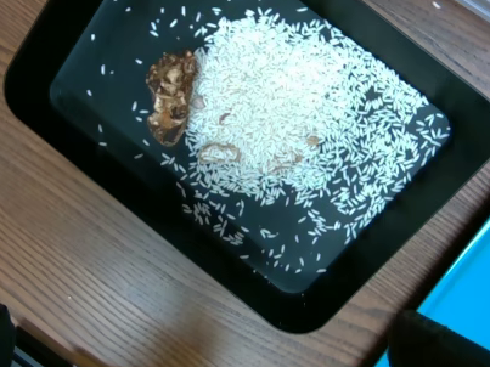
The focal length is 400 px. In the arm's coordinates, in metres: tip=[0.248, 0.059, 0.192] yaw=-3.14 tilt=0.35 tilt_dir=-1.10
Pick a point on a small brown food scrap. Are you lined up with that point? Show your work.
Small brown food scrap: at (173, 72)
Spot straight below the gripper: (245, 195)
Error right in the image ≈ -0.047 m
Error up in the image ≈ 0.083 m
Image right, in the arm's axes = (cos(yaw), sin(yaw)) = (cos(-3.14), sin(-3.14)) = (-1.000, -0.002)
Image up, in the arm's axes = (-sin(yaw), cos(yaw)) = (0.002, -1.000)
Move = error right × image right + error up × image up = -0.047 × (-1.000, -0.002) + 0.083 × (0.002, -1.000) = (0.047, -0.083) m
Goal = tip + move = (0.248, 0.059) + (0.047, -0.083) = (0.295, -0.024) m
Length of the move = √(0.047² + (-0.083)²) = 0.095 m
Lined up (within 0.02 m)? 0.095 ≥ 0.02, so no
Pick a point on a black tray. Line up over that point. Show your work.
Black tray: at (297, 301)
Spot straight below the gripper: (245, 195)
Error right in the image ≈ 0.041 m
Error up in the image ≈ -0.077 m
Image right, in the arm's axes = (cos(yaw), sin(yaw)) = (cos(-3.14), sin(-3.14)) = (-1.000, -0.002)
Image up, in the arm's axes = (-sin(yaw), cos(yaw)) = (0.002, -1.000)
Move = error right × image right + error up × image up = 0.041 × (-1.000, -0.002) + (-0.077) × (0.002, -1.000) = (-0.041, 0.077) m
Goal = tip + move = (0.248, 0.059) + (-0.041, 0.077) = (0.207, 0.136) m
Length of the move = √((-0.041)² + 0.077²) = 0.087 m
Lined up to begin with (within 0.02 m)? 0.087 ≥ 0.02, so no
